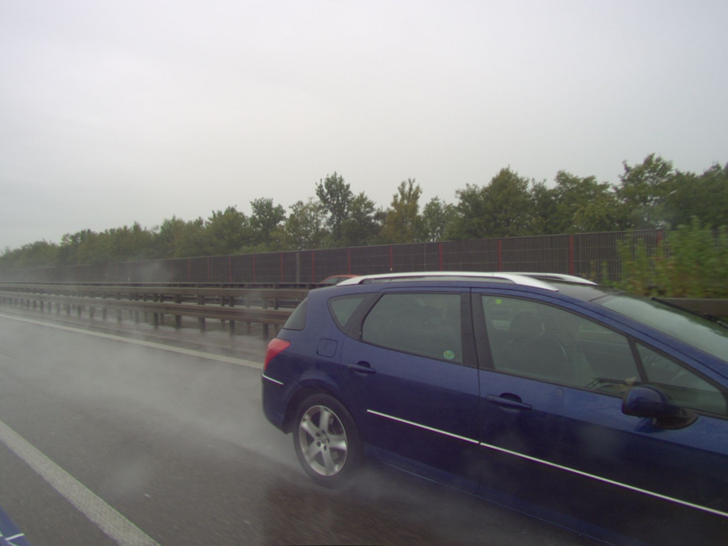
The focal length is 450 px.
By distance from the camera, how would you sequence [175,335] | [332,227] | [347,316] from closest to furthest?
[347,316], [175,335], [332,227]

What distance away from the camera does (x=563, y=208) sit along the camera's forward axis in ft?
96.1

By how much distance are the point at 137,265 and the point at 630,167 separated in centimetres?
5575

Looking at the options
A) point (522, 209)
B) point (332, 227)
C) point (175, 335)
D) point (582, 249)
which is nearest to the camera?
point (175, 335)

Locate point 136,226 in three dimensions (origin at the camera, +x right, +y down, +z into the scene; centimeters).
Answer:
(-3339, -668, 6461)

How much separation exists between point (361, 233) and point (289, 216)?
9067 mm

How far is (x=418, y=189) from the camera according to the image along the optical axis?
3744cm

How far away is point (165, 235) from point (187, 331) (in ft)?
171

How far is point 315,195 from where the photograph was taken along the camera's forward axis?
4165 centimetres

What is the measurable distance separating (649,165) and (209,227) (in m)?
40.3

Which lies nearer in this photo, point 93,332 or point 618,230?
point 93,332

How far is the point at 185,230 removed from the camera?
5269 centimetres

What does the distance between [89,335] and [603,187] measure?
30054 millimetres

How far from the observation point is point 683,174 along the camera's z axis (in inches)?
877

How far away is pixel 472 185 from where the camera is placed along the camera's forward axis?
98.6 feet

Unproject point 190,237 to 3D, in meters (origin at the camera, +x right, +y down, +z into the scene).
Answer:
(-20.50, -4.10, 52.43)

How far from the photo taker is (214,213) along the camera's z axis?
5506 centimetres

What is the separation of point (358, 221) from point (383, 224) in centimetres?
249

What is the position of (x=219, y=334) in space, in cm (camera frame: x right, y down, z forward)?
(-368, 150, 1129)

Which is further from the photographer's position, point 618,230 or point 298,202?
point 298,202

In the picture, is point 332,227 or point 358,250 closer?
point 358,250

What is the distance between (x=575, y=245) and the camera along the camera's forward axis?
84.7 feet

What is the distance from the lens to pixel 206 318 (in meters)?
11.0
